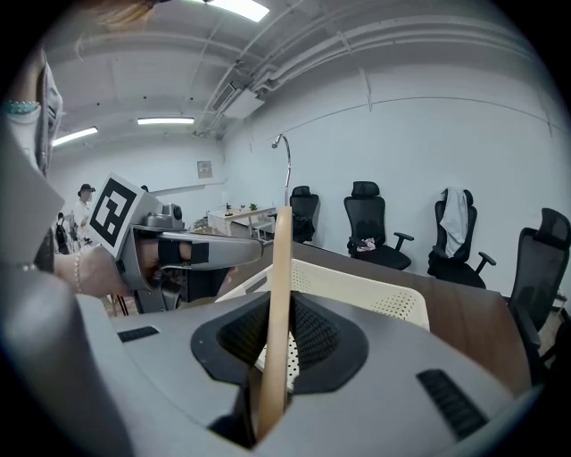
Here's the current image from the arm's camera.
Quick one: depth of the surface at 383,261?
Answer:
Seen from the camera, the surface at 383,261 lies at a depth of 3.5ft.
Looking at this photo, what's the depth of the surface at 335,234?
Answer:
The surface at 335,234 lies at roughly 6.5ft from the camera.
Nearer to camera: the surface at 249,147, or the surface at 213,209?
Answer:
Out of the surface at 249,147 and the surface at 213,209, closest to the camera is the surface at 249,147.
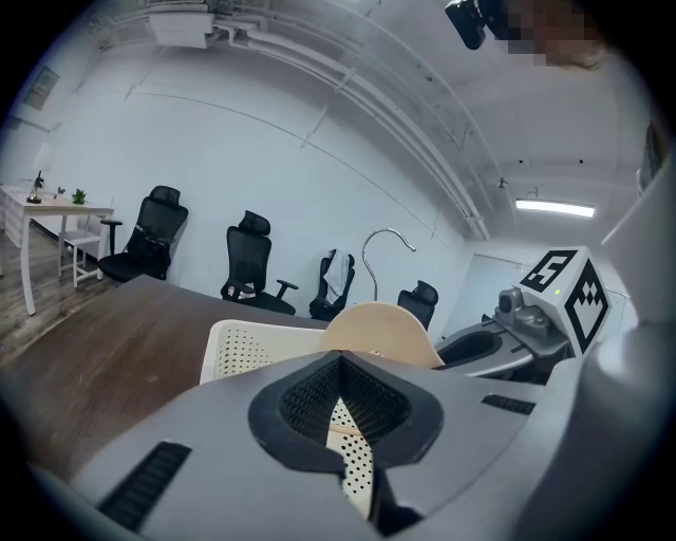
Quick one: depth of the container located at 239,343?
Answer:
Seen from the camera, the container located at 239,343 lies at a depth of 0.7ft.
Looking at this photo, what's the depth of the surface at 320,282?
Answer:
The surface at 320,282 lies at roughly 5.7ft from the camera.
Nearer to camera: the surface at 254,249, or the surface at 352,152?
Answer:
Out of the surface at 254,249 and the surface at 352,152, closest to the camera is the surface at 254,249.
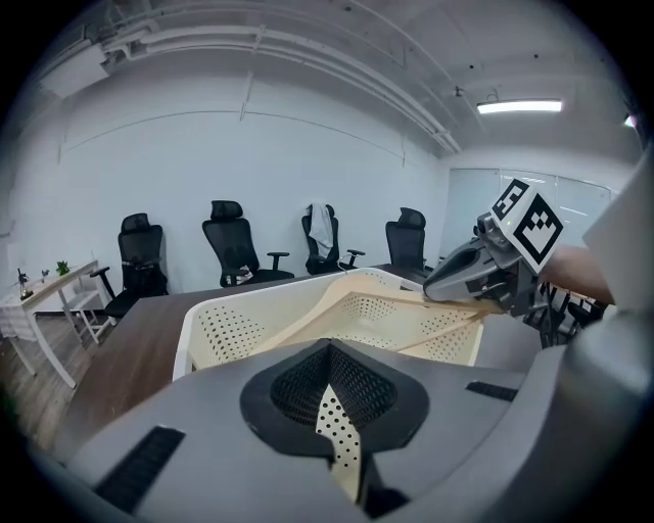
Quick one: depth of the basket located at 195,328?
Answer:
Seen from the camera, the basket located at 195,328 lies at a depth of 0.5ft.
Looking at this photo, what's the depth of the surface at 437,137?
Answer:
The surface at 437,137 lies at roughly 6.3ft from the camera.
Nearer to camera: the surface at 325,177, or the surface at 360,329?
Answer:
Out of the surface at 325,177 and the surface at 360,329, closest to the camera is the surface at 360,329.
